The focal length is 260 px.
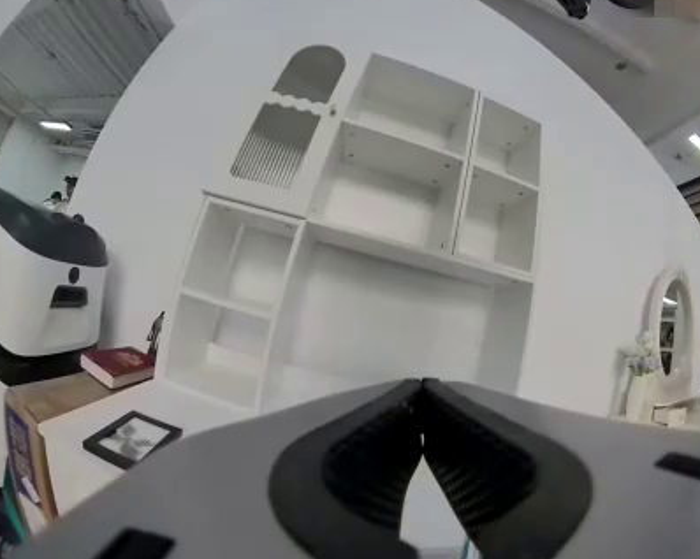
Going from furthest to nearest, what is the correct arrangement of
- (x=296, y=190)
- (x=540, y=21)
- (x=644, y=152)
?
(x=540, y=21)
(x=644, y=152)
(x=296, y=190)

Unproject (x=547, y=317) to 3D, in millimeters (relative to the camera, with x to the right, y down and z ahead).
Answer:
(798, 176, 895)

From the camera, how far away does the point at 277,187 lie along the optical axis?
679mm

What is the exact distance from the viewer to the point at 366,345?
946 mm

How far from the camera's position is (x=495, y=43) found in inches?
40.73

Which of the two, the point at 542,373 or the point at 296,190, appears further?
the point at 542,373

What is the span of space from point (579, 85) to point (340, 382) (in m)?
2.138

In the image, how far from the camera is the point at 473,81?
1004 millimetres

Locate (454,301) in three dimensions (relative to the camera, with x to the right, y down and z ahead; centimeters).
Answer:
(38.9, 8.9, 94.7)

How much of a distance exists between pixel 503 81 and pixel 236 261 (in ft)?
5.013

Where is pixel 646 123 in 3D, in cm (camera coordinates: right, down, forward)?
(565.1, -305.2, 260.4)

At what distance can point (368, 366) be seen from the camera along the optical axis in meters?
0.938

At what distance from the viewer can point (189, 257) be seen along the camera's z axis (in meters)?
0.674

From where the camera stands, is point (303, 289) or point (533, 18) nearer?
point (303, 289)

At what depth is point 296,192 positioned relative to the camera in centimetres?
67.8

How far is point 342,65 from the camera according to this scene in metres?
0.710

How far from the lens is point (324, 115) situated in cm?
69.3

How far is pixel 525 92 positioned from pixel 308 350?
1617 mm

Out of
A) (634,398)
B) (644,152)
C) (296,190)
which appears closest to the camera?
(296,190)

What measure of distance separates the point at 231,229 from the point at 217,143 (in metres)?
0.502

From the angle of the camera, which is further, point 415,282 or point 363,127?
point 415,282

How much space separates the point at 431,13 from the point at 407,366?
189.6cm

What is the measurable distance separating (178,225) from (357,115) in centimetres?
83.9
